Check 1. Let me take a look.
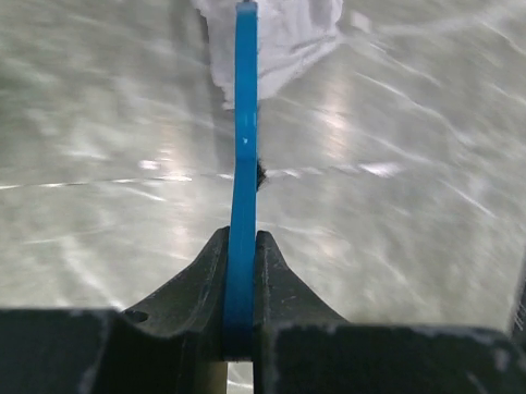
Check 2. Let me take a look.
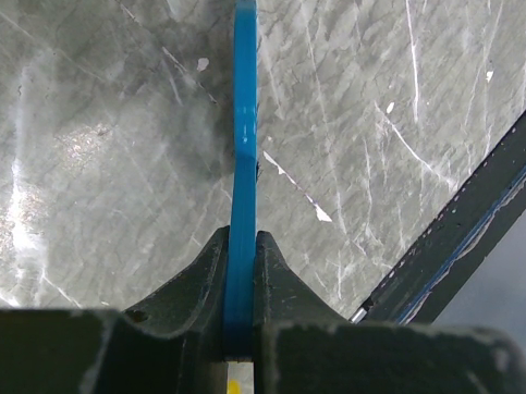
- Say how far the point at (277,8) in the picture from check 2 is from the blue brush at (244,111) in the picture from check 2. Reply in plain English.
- Somewhere around 3.9 in.
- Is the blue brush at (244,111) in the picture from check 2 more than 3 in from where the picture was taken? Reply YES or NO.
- YES.
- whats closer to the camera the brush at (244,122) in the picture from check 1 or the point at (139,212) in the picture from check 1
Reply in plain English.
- That's the brush at (244,122) in the picture from check 1.
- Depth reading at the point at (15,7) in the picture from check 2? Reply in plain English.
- Roughly 6.5 in.
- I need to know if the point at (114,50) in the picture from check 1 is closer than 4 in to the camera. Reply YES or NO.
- NO.
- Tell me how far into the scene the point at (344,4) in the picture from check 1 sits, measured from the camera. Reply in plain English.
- The camera is 8.8 in from the point at (344,4) in the picture from check 1.
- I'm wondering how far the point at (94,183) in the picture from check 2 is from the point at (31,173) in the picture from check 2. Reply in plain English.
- Around 1.1 in.
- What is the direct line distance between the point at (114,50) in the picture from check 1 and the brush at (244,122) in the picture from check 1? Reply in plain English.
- ~4.7 in
